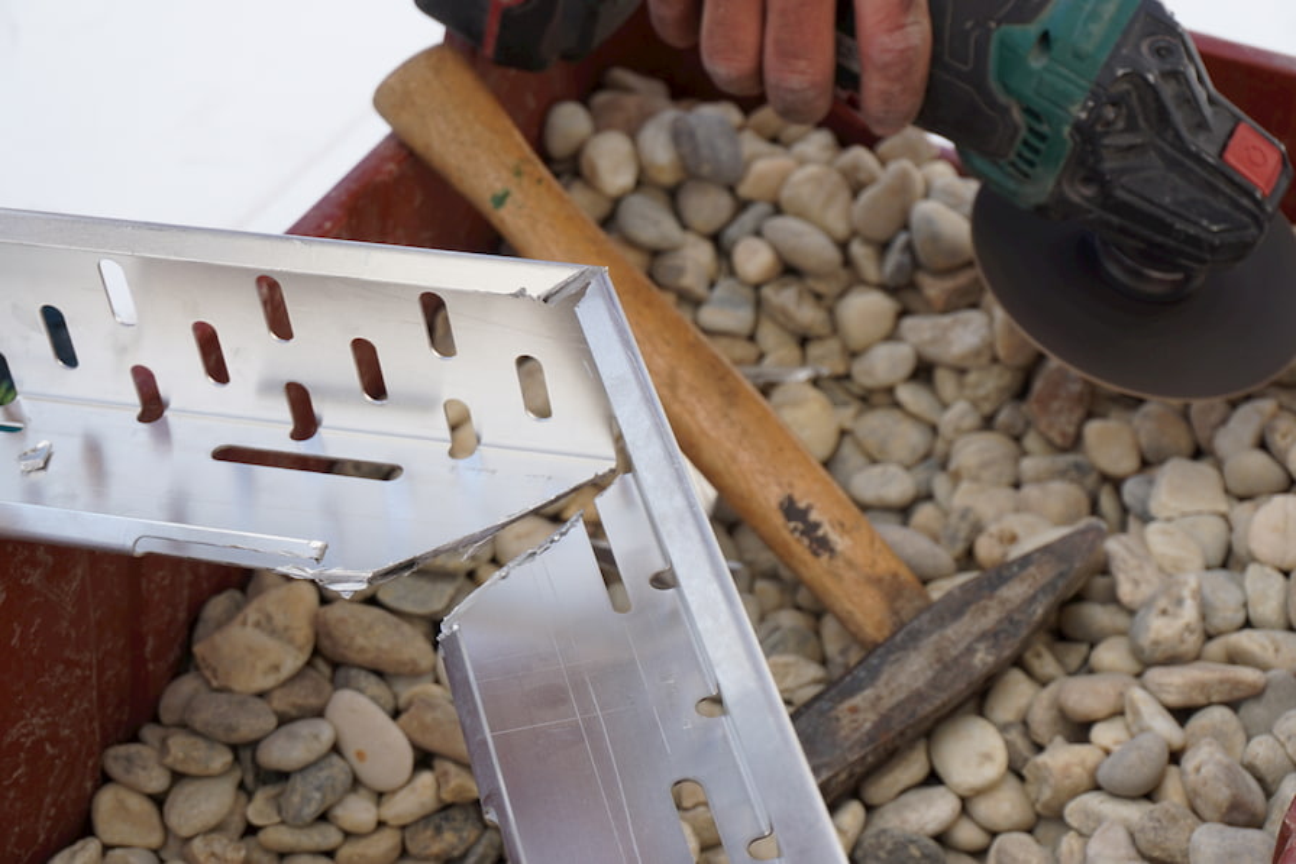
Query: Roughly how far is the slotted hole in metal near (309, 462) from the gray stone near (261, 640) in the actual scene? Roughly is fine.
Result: 6 cm
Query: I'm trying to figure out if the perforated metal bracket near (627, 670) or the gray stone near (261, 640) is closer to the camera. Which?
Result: the perforated metal bracket
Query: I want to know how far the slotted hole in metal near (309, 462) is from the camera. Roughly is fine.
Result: 69 cm
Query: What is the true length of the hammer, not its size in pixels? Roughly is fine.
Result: 29 cm
